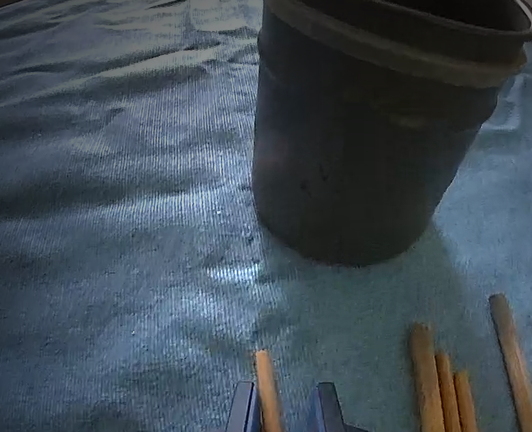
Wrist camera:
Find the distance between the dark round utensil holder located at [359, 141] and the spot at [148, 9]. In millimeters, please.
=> approximately 272 mm
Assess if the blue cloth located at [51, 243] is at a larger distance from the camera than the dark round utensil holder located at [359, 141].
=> yep
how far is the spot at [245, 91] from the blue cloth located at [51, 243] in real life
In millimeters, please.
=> approximately 127 mm
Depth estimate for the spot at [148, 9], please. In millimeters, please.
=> approximately 302 mm
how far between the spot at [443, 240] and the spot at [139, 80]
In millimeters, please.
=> approximately 184 mm
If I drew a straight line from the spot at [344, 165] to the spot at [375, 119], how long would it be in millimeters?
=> approximately 19 mm
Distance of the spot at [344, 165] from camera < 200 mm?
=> yep
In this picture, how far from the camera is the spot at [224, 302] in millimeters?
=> approximately 143 mm
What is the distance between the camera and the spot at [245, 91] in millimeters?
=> approximately 223 mm
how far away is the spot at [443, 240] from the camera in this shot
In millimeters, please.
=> approximately 166 mm
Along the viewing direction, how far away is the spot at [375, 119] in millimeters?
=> approximately 102 mm
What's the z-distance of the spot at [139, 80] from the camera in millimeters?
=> approximately 230 mm
